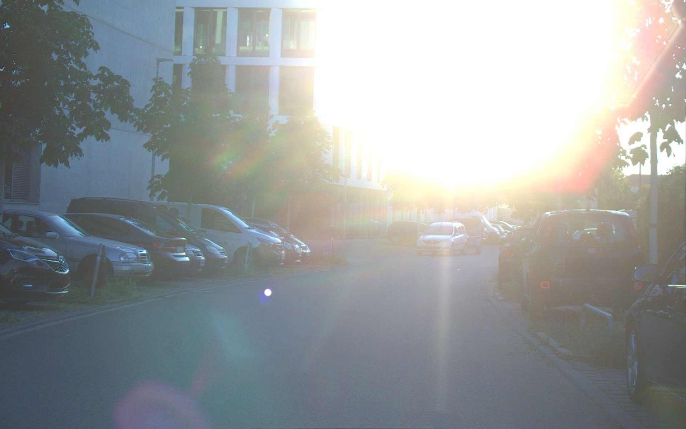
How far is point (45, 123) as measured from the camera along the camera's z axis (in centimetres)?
2025

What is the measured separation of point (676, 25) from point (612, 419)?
5.88 metres

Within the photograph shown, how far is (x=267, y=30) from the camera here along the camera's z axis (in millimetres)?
73355

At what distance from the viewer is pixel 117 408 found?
30.1ft

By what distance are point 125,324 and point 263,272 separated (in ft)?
54.2

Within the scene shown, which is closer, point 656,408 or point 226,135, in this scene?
point 656,408

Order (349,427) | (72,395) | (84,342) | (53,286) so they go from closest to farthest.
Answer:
(349,427), (72,395), (84,342), (53,286)

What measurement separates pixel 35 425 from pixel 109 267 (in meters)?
14.6

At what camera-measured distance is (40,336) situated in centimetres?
1436

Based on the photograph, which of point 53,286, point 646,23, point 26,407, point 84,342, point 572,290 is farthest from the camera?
point 53,286

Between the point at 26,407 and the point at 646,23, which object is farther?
the point at 646,23

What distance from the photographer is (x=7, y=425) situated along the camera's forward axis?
838 cm

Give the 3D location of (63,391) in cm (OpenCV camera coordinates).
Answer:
(-226, 147, 999)

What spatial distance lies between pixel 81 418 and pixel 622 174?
1612 centimetres

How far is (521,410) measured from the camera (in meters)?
9.33

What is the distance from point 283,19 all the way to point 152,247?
50.5m

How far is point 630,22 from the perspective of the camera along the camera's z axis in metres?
12.0

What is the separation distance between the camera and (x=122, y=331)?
15158mm

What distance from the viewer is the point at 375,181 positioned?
79.3 metres

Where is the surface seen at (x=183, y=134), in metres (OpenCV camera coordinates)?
(-4.49, -2.15, 34.94)

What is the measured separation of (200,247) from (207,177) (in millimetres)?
4507

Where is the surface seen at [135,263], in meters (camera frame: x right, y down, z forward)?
(-3.82, 0.99, 22.85)

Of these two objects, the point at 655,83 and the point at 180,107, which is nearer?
the point at 655,83
